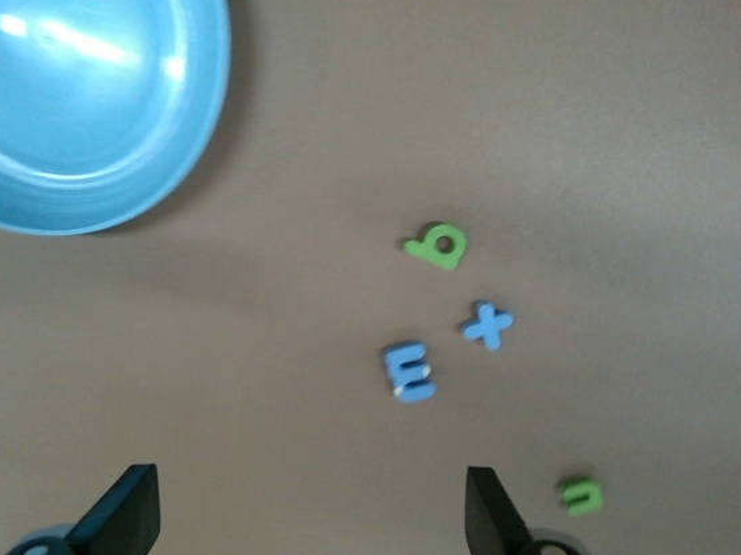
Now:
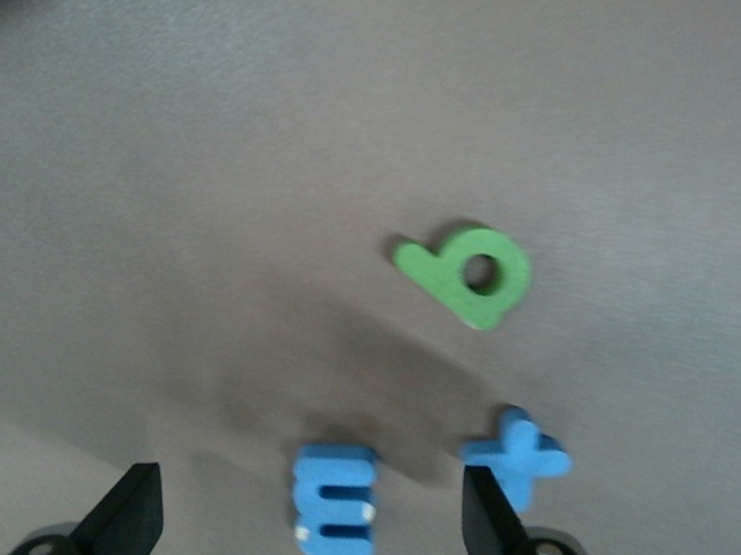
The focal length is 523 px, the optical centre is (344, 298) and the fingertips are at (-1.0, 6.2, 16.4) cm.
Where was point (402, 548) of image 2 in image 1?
[449, 385]
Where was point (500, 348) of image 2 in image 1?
[464, 275]
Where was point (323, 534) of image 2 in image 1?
[407, 388]
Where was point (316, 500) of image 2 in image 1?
[399, 372]
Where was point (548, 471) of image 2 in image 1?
[504, 325]
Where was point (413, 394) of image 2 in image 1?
[431, 308]
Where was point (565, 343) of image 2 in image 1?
[493, 264]
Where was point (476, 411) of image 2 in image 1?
[463, 308]
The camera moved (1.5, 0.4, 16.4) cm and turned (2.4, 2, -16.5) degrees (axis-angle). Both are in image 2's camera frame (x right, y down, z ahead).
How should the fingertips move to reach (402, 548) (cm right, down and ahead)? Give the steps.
Match in image 1: (449, 385)
Lens distortion: small
Corrected for the turn = (449, 385) rotated by (-2.4, -2, 16.5) degrees = (399, 431)
Shift in y = 431 - 548 = -117 px
Pixels from centre = 431 - 298 = 133 px
Depth = (focal length · move down - pixels from centre · move ahead) / shift = (523 · 0.4 - 133 · 16.4) / (-117) = (209.2 - 2181.2) / (-117) = -1972 / (-117) = 16.9 cm
Right of the camera = (x - centre x) · depth / focal length = (402 - 344) · 16.9 / 523 = 1.9 cm
Down from the camera = (y - centre y) · depth / focal length = (548 - 298) · 16.9 / 523 = 8.1 cm
From the fingertips = (right, down, depth) - fingertips = (1.9, 8.1, 16.9) - (-1.0, 6.2, 16.4) = (2.9, 1.9, 0.5) cm
Is that point where the fingertips would close? no
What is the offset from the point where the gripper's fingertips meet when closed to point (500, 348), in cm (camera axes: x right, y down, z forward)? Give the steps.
Match in image 1: (464, 275)
Lens distortion: small
Corrected for the turn = (464, 275) rotated by (-2.4, -2, 16.5) degrees = (444, 329)
Shift in x = 444 - 500 = -56 px
Pixels from centre = 444 - 344 = 100 px
Depth = (focal length · move right - pixels from centre · move ahead) / shift = (523 · 1.5 - 100 · 16.4) / (-56) = (784.5 - 1640) / (-56) = -855.5 / (-56) = 15.3 cm
Right of the camera = (x - centre x) · depth / focal length = (500 - 344) · 15.3 / 523 = 4.6 cm
Down from the camera = (y - centre y) · depth / focal length = (348 - 298) · 15.3 / 523 = 1.5 cm
From the fingertips = (right, down, depth) - fingertips = (4.6, 1.5, 15.3) - (-1.0, 6.2, 16.4) = (5.6, -4.7, -1.1) cm
Is that point where the fingertips would close? no
